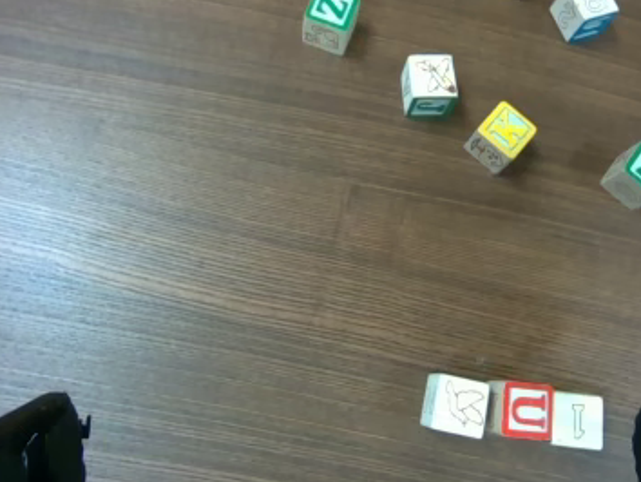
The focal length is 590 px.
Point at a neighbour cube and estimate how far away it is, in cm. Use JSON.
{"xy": [334, 8], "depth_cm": 38.3}
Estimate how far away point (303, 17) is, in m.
0.387
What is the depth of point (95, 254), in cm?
35.1
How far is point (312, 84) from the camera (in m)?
0.399
